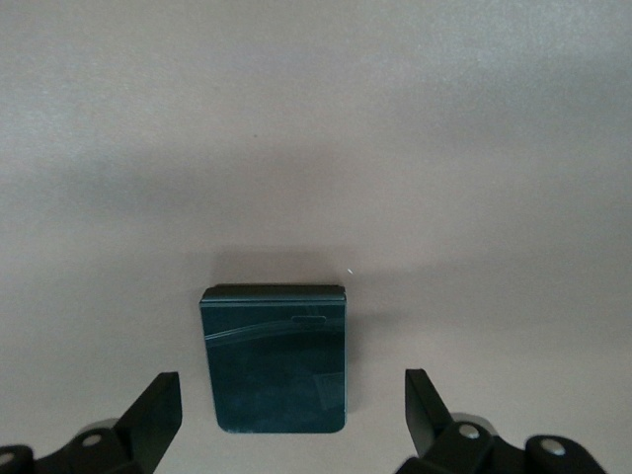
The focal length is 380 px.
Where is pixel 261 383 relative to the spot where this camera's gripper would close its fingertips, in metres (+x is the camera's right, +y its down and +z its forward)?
(-0.019, 0.015, 0.033)

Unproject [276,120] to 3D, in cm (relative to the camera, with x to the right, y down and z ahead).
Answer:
(-1.9, -5.3, 17.3)

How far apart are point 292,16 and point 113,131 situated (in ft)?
0.318

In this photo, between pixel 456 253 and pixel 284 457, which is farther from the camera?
pixel 284 457

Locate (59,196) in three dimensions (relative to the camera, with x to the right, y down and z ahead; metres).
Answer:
(-0.127, -0.021, 0.186)

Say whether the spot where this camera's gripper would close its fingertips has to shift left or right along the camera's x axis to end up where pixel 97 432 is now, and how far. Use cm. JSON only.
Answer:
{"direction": "left", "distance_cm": 5.1}

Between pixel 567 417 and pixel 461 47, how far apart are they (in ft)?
0.693

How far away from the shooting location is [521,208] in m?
0.182

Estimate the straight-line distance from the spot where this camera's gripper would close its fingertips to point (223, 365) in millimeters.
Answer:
48

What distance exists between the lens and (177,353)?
21.3 cm

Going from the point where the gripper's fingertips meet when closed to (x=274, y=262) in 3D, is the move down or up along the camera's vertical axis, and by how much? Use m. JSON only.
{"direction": "up", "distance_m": 0.048}

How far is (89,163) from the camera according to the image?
7.12 inches

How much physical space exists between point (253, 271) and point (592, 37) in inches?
7.23

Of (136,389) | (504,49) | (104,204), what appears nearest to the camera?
(504,49)

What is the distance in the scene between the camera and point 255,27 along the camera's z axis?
0.161 m

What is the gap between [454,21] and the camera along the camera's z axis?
0.520 feet

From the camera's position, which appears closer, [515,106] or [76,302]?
[515,106]

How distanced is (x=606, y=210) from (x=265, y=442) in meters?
0.225

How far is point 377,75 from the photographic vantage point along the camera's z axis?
0.545 feet

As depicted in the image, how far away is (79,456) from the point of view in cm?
9.7

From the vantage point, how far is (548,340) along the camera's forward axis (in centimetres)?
20.4

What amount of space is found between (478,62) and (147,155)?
155 millimetres

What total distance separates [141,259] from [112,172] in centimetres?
4.5

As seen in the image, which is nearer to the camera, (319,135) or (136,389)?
(319,135)

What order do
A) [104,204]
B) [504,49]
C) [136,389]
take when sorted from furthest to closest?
[136,389] > [104,204] > [504,49]

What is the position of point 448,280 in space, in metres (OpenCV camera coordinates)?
(0.067, 0.022, 0.195)

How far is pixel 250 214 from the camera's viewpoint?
7.37 inches
